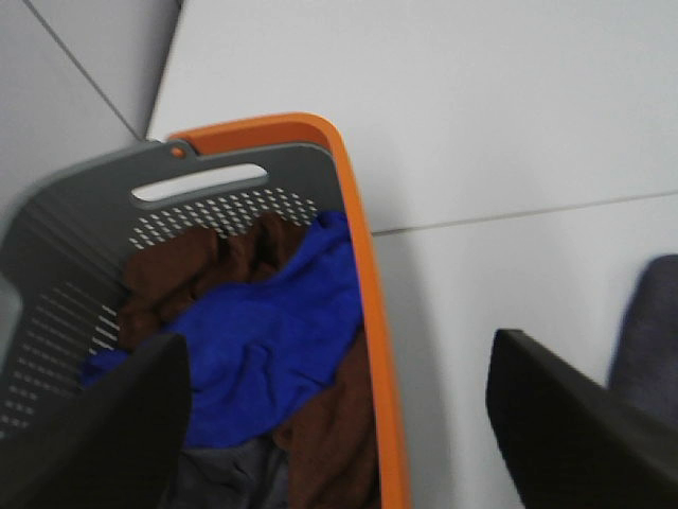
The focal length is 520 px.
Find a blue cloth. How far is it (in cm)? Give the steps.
Location: (269, 341)
Edges: (232, 283), (311, 396)
Span in pixels = √((311 − 232)² + (396 − 283)²) = 138 px
Real span ≈ 11.6 cm
Distance from the camera = focal length × real span ÷ span in pixels = 520 × 11.6 ÷ 138 = 43.7 cm
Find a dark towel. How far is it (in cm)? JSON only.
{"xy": [328, 437], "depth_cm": 36.1}
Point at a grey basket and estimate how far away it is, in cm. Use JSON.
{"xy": [71, 233], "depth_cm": 43.4}
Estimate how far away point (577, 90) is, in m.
0.577
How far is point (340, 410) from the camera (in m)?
0.369
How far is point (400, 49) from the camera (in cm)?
68.4
